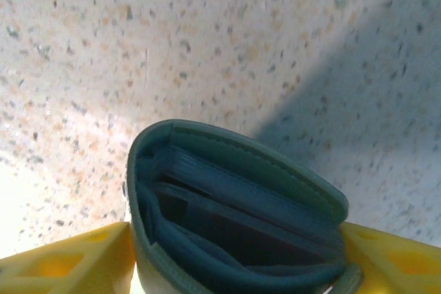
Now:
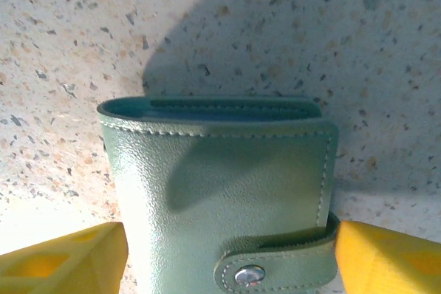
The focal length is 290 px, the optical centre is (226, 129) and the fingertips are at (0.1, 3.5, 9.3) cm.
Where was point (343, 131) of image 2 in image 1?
[306, 115]
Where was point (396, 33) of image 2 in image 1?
[358, 32]
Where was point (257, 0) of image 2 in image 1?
out of view
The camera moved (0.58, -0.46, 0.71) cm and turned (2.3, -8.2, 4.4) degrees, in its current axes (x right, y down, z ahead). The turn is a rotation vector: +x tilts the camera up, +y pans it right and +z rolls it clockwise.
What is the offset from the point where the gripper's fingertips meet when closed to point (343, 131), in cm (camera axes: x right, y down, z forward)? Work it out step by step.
In image 1: (306, 115)
Lens distortion: small, but the point shifts too little to triangulate reliably
Depth: about 9.7 cm
Right of the camera = (x - centre x) * depth / focal length = (343 - 226) * 9.7 / 290 = 3.9 cm
Down from the camera = (y - centre y) * depth / focal length = (131 - 129) * 9.7 / 290 = 0.1 cm
From the fingertips = (right, down, depth) - fingertips = (3.9, 0.1, 9.7) - (0.1, 3.5, 9.3) = (3.8, -3.4, 0.4) cm
Between the fingers? no
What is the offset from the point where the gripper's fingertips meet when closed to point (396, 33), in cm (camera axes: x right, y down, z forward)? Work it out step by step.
In image 1: (358, 32)
Lens distortion: small
Corrected for the turn = (358, 32) rotated by (-2.3, 8.2, -4.4) degrees = (401, 26)
Shift in y = 26 - 33 = -7 px, too small to triangulate
Depth: about 8.3 cm
Right of the camera = (x - centre x) * depth / focal length = (396 - 226) * 8.3 / 290 = 4.9 cm
Down from the camera = (y - centre y) * depth / focal length = (33 - 129) * 8.3 / 290 = -2.7 cm
From the fingertips = (right, down, depth) - fingertips = (4.9, -2.7, 8.3) - (0.1, 3.5, 9.3) = (4.8, -6.2, -1.0) cm
Between the fingers? no
